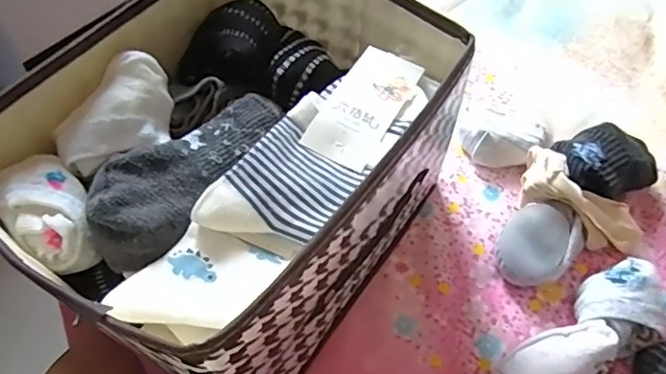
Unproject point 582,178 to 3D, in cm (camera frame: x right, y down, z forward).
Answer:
(19.3, -0.6, 41.8)

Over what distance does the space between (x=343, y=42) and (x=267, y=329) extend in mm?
253

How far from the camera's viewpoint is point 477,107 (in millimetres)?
509

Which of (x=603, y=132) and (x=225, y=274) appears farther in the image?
(x=603, y=132)

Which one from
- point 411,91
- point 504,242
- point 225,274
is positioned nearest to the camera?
point 225,274

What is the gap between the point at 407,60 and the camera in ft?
1.233

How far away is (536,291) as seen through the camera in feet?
1.364

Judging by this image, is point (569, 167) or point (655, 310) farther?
point (569, 167)

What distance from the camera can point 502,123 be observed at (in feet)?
1.588

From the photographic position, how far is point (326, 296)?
1.075 ft

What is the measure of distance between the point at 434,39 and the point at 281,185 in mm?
155

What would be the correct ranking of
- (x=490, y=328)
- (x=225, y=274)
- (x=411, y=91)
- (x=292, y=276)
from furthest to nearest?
(x=490, y=328), (x=411, y=91), (x=225, y=274), (x=292, y=276)

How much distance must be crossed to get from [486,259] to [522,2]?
1.177ft

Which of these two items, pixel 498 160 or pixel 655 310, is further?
pixel 498 160

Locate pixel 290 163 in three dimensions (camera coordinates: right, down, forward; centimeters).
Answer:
(-2.4, -1.3, 31.0)

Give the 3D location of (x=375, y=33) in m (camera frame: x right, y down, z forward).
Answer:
(0.031, -0.113, 0.399)

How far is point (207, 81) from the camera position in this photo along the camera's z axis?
38.3 centimetres

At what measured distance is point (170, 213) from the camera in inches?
12.04

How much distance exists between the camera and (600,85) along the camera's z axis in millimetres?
560

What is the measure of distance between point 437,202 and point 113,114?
264 millimetres

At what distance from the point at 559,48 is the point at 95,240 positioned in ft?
1.678

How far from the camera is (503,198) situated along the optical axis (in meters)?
0.467

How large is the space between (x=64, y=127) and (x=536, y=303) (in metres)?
0.355
